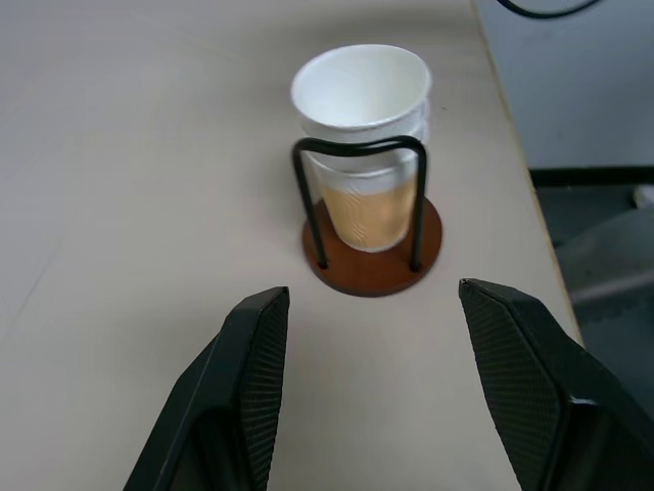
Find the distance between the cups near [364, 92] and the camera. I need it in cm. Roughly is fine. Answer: 23 cm
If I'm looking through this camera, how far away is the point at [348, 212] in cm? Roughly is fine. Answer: 24 cm
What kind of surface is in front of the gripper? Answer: A pale, flat tabletop
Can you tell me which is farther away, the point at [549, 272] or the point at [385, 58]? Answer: the point at [549, 272]
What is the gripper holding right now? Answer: The gripper isn't holding anything; its jaws are open and empty.
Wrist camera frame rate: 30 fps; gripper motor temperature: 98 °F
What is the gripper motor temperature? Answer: 98 °F
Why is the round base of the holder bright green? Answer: The round base isn't green; it is reddish-brown.
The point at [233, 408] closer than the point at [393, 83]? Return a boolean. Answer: true
